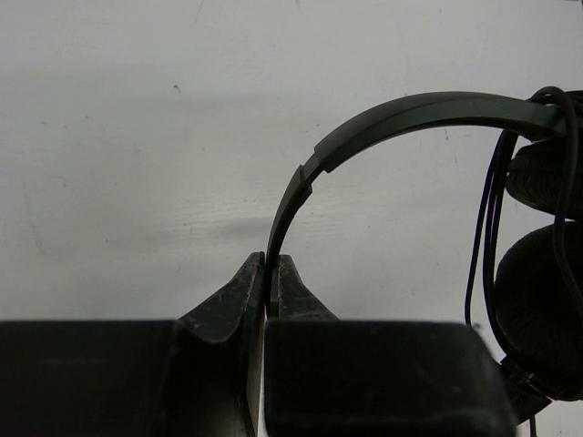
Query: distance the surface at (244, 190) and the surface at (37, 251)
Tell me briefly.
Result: ~195 mm
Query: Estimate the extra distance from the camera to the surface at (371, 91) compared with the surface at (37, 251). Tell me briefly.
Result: My estimate is 101 mm.
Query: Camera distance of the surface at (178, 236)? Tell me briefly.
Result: It's roughly 346 mm from the lens.
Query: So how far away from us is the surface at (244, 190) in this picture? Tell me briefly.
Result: The depth is 366 mm.
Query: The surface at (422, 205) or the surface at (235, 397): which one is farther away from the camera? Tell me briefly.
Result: The surface at (422, 205) lies farther out.
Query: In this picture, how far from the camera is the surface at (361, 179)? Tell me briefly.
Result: 402 mm or so.
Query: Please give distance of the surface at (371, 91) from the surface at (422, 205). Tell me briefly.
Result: Estimated: 146 mm.
